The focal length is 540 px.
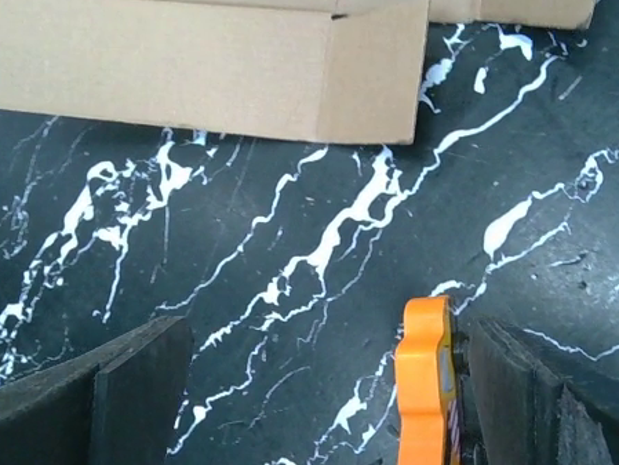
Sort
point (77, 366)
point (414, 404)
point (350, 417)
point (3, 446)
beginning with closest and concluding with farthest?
point (3, 446), point (77, 366), point (414, 404), point (350, 417)

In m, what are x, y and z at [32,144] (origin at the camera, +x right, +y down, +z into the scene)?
(-0.172, -0.054, 0.354)

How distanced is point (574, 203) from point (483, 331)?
0.312 feet

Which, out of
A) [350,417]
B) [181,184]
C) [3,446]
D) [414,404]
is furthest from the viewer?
[181,184]

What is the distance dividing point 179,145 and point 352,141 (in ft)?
0.343

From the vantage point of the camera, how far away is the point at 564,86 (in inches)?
8.30

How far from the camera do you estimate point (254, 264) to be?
26.3 cm

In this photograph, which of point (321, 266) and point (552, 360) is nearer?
point (552, 360)

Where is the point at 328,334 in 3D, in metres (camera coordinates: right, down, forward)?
(0.009, 0.045, 0.239)

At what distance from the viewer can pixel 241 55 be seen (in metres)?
0.260

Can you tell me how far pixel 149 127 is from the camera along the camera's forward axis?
310mm

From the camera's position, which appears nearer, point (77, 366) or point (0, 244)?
point (77, 366)

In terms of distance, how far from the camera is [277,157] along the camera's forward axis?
0.267 metres

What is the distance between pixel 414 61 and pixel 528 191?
0.069 meters

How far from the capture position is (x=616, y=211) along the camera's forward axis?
19.4cm

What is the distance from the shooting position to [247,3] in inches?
10.17

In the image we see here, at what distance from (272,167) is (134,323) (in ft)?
0.365

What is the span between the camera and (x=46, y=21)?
0.890ft

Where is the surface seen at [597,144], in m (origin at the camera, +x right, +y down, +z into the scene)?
(0.111, -0.034, 0.201)

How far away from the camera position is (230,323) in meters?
0.263

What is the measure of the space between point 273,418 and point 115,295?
11.7cm

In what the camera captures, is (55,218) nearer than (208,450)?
No

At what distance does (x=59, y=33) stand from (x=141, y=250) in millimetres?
110
